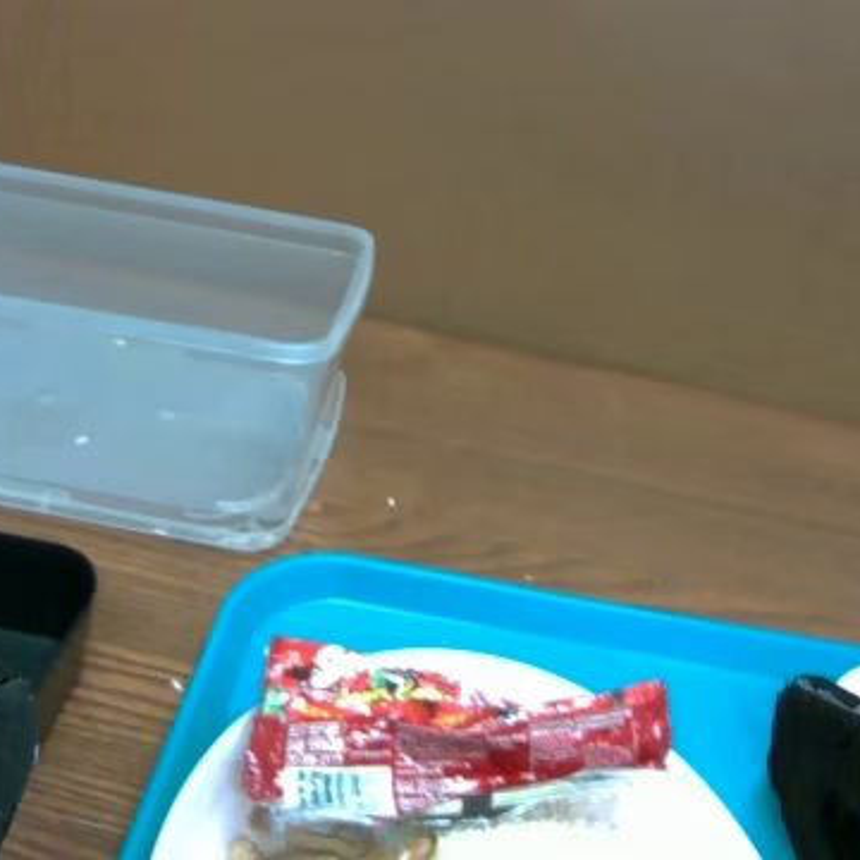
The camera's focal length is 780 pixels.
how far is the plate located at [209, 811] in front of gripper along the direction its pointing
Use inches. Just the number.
3.5
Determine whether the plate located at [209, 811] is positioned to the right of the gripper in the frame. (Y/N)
N
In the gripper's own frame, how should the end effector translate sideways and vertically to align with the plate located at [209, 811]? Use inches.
2.3 to the left, then 5.3 down
